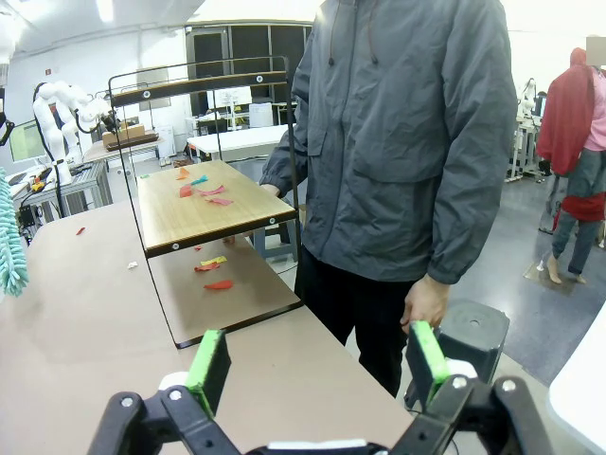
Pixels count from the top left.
Quick sanity check: the spot at (508, 401) more than 0.1 ft out from the camera? Reply YES or NO.
YES.
Distance from camera to the spot at (122, 67): does it exceed 9 ft? Reply YES or NO.
YES.
Of the two, the spot at (474, 351) and the spot at (119, 19), which one is farther back?
spot at (119, 19)
From the camera, how far is the spot at (516, 199)? Measure in feet. Number only.
10.3
If you measured straight from the spot at (122, 67) to the spot at (508, 401) with a ruler, what would you get? Measure in feet. Number only.
22.7
Can you tell how far the spot at (530, 29) is from the camera? Measure in feet. Number only.
13.1
